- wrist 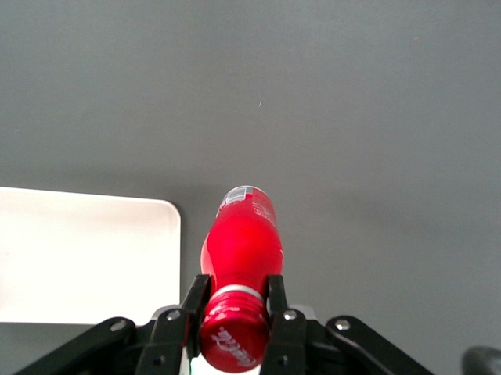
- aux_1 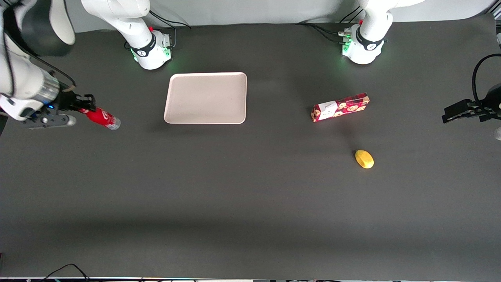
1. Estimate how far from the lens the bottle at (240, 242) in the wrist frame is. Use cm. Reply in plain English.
The distance between the lens and the bottle at (240, 242) in the wrist frame is 16.4 centimetres.
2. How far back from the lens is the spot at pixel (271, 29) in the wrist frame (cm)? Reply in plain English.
Measured from the camera, the spot at pixel (271, 29) in the wrist frame is 44.0 centimetres away.
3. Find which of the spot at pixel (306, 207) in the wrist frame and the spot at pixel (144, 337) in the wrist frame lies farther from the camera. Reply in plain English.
Between the spot at pixel (306, 207) in the wrist frame and the spot at pixel (144, 337) in the wrist frame, the more distant from the lens is the spot at pixel (306, 207) in the wrist frame.
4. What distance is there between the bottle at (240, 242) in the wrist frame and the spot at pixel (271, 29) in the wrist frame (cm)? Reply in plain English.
The Euclidean distance from the bottle at (240, 242) in the wrist frame to the spot at pixel (271, 29) in the wrist frame measures 38.3 centimetres.
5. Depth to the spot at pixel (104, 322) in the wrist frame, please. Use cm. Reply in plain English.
From the lens, the spot at pixel (104, 322) in the wrist frame is about 10.5 centimetres away.
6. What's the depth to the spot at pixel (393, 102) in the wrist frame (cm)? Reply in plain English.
Looking through the camera, the spot at pixel (393, 102) in the wrist frame is about 48.2 centimetres away.
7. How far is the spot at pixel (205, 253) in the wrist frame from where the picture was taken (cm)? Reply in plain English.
The distance from the camera to the spot at pixel (205, 253) in the wrist frame comes out to 17.3 centimetres.
